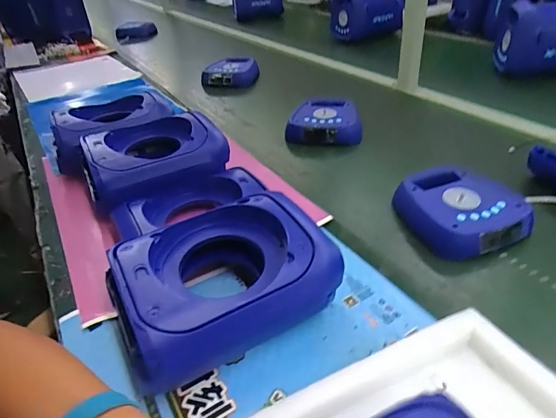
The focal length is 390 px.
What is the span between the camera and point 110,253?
0.417m

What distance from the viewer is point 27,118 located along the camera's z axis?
3.774ft

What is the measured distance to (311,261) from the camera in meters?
0.414

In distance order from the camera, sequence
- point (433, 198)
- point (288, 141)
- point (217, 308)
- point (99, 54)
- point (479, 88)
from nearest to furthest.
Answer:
point (217, 308), point (433, 198), point (288, 141), point (479, 88), point (99, 54)

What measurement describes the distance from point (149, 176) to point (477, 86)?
48.44 inches

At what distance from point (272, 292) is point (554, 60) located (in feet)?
3.889

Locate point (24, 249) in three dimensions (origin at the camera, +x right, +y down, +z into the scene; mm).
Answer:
(-1091, 172, 1693)

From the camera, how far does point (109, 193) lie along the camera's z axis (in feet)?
1.980

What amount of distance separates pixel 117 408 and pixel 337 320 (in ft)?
0.846

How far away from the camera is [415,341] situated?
15.00 inches

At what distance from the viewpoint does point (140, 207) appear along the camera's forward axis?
0.571m

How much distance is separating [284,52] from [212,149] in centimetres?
105.6

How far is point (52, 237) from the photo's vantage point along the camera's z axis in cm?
64.6

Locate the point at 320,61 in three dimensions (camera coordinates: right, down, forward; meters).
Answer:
(0.153, -0.537, 1.432)

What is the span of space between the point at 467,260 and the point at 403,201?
0.427ft

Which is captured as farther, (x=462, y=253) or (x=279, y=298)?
(x=462, y=253)

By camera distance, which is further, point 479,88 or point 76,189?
point 479,88

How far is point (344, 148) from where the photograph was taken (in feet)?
2.787

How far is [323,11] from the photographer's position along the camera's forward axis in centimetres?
245.9

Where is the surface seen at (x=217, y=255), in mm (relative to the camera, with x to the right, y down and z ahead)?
(-78, 60, 508)

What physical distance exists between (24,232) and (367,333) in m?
1.690

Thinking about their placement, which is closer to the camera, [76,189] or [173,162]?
[173,162]

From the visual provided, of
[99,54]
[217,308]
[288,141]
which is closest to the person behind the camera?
[217,308]
